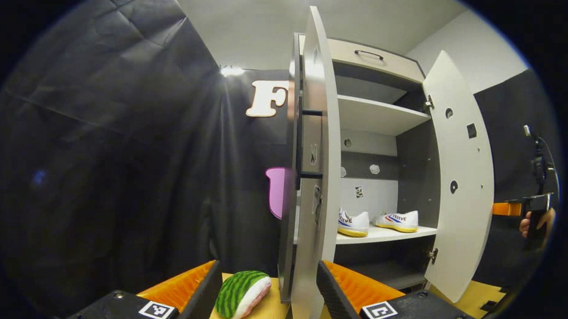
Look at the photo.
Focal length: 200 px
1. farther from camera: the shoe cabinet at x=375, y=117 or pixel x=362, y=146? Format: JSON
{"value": "pixel x=362, y=146"}
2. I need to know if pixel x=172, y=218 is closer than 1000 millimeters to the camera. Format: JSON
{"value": true}
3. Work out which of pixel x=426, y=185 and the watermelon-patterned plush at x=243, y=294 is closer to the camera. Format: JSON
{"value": "watermelon-patterned plush at x=243, y=294"}
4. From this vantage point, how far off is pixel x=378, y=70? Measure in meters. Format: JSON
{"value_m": 0.605}
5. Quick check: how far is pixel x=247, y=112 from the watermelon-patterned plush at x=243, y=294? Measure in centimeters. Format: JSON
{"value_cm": 105.1}
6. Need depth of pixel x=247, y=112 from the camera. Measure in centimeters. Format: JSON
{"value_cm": 113.5}
